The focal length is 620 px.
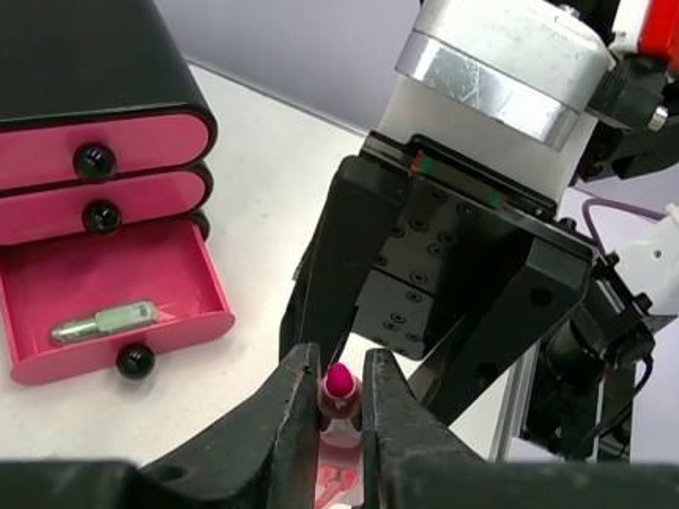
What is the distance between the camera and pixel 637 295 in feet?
1.634

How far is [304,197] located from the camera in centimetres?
70.7

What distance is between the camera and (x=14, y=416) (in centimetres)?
48.0

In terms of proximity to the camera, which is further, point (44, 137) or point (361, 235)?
point (44, 137)

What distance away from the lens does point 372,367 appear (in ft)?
0.410

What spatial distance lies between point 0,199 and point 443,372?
0.396 metres

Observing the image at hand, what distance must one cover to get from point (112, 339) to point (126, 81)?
19.8 cm

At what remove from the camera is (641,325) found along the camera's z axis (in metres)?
0.509

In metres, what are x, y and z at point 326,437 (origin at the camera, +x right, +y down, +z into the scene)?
(-0.003, 0.044, 0.147)

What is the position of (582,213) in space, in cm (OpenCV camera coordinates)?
(31.4, -5.3, 79.0)

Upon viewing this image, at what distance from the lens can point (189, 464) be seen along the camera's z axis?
7.7 centimetres

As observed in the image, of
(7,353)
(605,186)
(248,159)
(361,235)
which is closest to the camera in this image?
(361,235)

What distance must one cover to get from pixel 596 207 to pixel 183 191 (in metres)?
0.540

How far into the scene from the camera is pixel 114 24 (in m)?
0.521

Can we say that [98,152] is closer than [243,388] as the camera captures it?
Yes

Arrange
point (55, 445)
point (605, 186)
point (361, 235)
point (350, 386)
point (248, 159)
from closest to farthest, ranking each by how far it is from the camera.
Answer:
point (350, 386) → point (361, 235) → point (55, 445) → point (248, 159) → point (605, 186)

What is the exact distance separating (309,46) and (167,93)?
1.211 ft

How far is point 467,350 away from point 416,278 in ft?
0.109

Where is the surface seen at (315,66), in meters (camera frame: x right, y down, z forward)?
(-0.030, -0.243, 0.823)

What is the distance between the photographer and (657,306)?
490 mm

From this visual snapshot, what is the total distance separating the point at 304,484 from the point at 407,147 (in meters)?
0.112

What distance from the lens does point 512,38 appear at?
13.7 cm

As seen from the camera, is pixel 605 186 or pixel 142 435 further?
pixel 605 186
